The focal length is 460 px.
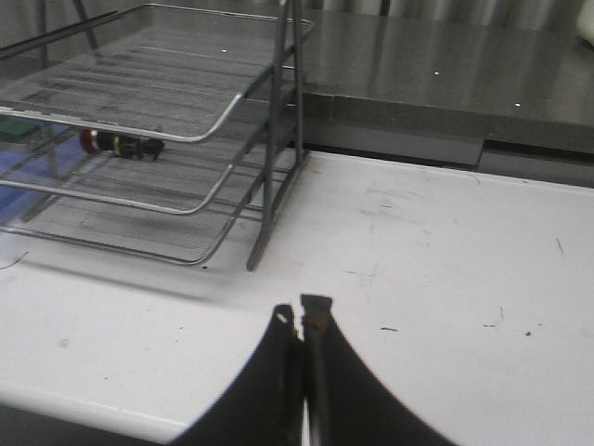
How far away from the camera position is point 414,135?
681mm

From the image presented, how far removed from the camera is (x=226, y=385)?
37.2 cm

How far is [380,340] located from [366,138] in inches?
14.45

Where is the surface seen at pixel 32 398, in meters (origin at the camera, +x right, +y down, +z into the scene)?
(-0.202, 0.143, 0.356)

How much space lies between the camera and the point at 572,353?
0.415 meters

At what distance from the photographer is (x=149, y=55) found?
0.580 m

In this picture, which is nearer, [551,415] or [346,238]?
[551,415]

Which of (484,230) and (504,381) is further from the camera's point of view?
(484,230)

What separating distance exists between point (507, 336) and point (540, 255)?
0.500 ft

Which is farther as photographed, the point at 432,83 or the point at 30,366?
the point at 432,83

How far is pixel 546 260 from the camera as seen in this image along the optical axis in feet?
1.719

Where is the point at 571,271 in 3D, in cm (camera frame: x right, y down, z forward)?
(30.6, 6.6, 51.0)

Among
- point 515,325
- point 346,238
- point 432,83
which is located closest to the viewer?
point 515,325

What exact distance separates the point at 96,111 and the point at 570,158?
61.6 cm

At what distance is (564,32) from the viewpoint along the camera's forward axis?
1.092m

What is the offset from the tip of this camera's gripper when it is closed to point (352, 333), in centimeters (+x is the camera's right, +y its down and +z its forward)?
(5.1, 7.9, 30.6)

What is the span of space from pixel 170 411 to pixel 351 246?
265mm

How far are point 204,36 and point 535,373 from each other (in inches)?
22.82

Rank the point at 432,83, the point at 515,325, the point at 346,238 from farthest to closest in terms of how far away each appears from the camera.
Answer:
the point at 432,83 > the point at 346,238 > the point at 515,325

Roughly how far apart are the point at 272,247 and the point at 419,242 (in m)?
0.176

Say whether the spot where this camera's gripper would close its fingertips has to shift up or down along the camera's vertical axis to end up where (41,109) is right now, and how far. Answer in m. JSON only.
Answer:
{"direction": "up", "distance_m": 0.128}

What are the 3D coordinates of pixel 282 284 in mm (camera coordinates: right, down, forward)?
(-12, 75, 471)

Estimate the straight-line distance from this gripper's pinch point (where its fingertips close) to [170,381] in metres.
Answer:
0.294

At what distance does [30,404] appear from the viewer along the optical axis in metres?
0.354

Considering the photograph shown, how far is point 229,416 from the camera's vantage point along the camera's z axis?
0.068 meters

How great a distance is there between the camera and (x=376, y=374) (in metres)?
0.387

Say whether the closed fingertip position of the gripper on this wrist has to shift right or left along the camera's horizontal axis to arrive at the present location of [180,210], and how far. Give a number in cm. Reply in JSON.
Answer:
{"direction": "left", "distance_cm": 10.1}
